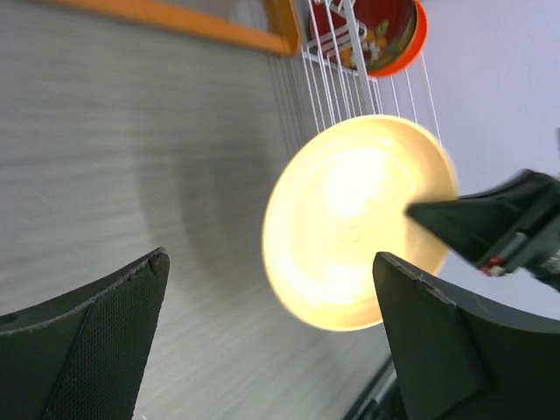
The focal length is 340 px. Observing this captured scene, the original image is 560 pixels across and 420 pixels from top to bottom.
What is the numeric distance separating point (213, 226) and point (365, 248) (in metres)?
0.154

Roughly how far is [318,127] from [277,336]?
0.314 meters

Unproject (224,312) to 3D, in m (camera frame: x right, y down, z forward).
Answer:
(-0.057, 0.102, 0.348)

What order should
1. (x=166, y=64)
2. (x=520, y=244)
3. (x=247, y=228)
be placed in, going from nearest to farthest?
(x=520, y=244), (x=166, y=64), (x=247, y=228)

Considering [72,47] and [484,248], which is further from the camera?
[484,248]

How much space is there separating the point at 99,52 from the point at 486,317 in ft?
1.078

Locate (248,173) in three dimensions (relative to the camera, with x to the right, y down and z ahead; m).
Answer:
(-0.039, -0.045, 0.404)

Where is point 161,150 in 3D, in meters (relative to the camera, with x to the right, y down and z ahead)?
(-0.111, -0.057, 0.318)

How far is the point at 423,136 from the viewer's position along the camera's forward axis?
0.979 ft

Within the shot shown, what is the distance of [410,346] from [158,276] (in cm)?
9.5

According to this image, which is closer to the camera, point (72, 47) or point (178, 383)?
point (72, 47)

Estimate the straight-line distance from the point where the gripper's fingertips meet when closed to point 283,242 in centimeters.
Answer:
13.7

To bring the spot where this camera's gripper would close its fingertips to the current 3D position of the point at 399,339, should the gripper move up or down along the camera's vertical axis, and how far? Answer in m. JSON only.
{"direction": "down", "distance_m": 0.025}

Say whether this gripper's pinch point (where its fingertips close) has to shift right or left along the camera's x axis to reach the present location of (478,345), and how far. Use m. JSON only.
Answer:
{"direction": "right", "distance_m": 0.046}

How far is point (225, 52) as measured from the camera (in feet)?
1.319

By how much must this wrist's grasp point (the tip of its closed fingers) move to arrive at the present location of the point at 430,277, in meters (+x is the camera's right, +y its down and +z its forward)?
(0.051, 0.003, -0.042)

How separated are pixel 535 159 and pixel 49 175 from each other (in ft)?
2.638

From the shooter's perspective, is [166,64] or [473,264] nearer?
[473,264]

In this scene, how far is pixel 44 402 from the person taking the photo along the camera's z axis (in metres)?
0.069

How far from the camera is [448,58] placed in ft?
2.416

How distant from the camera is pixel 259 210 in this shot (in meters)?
0.409

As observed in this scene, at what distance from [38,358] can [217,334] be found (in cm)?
28.7

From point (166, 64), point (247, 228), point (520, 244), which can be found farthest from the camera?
point (247, 228)

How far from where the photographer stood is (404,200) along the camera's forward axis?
13.24 inches

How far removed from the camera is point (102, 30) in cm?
29.0

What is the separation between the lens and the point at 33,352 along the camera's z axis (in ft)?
0.212

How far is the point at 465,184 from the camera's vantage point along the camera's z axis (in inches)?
29.93
